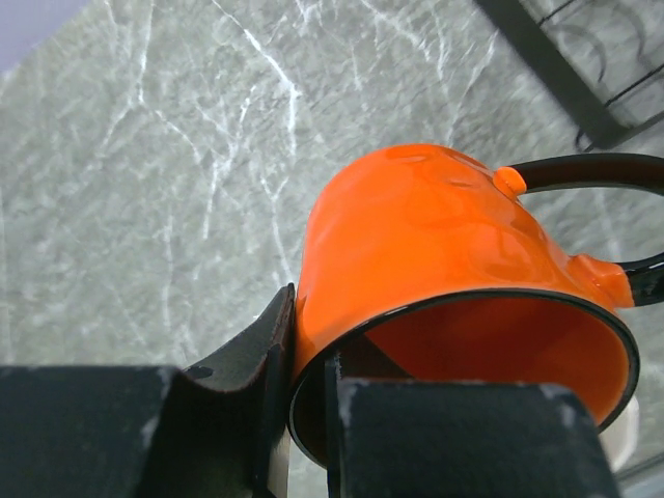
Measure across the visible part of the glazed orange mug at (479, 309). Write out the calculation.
Physical size ≈ 7.7 cm
Opposite edges: (296, 301), (617, 316)
Apparent size = √((617 − 296)² + (316 − 301)²) = 321 px
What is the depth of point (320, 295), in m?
0.102
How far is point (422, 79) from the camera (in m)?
0.384
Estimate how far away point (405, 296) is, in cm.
8.4
